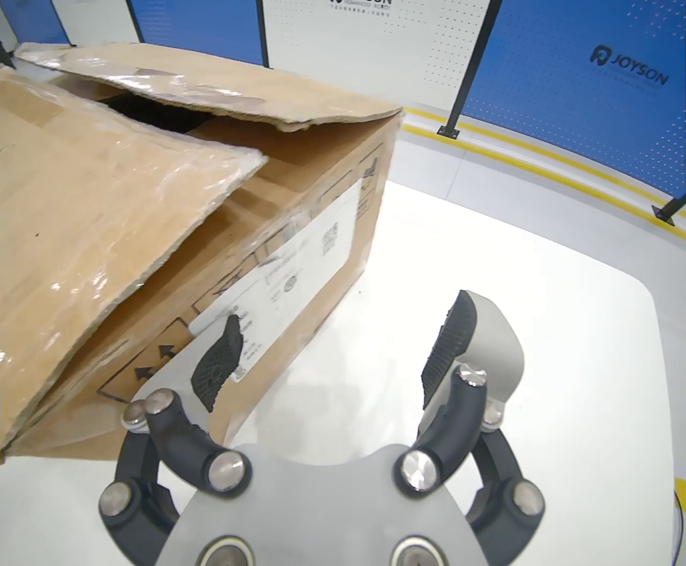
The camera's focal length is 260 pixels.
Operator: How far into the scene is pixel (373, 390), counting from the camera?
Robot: About 23.4 cm.
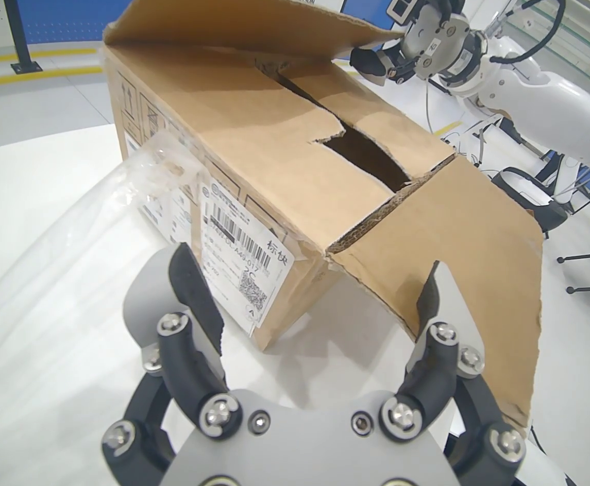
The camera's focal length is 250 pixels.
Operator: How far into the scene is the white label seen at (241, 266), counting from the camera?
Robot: About 18.7 cm.
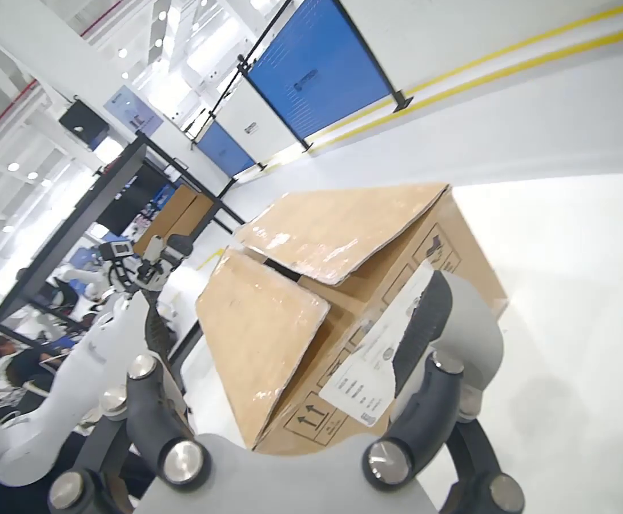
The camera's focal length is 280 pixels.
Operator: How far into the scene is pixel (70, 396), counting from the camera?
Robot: About 48.4 cm.
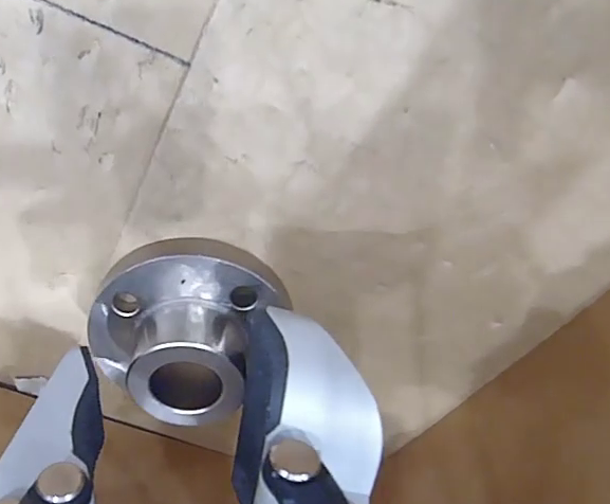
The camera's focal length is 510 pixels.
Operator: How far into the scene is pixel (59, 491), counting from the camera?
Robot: About 7.2 cm.
